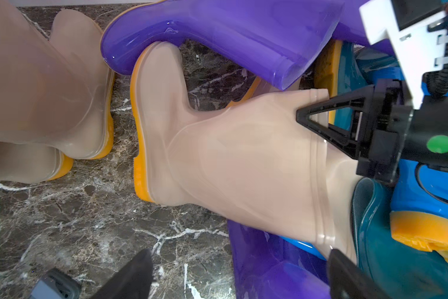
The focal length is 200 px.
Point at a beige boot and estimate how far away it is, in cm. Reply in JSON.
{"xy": [238, 153], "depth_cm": 25.4}
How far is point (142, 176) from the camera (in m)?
0.294
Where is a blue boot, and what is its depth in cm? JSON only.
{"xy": [441, 193], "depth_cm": 24.4}
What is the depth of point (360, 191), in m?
0.287
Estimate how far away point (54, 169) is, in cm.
28.9
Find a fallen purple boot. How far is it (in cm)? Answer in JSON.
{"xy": [222, 21], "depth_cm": 30.9}
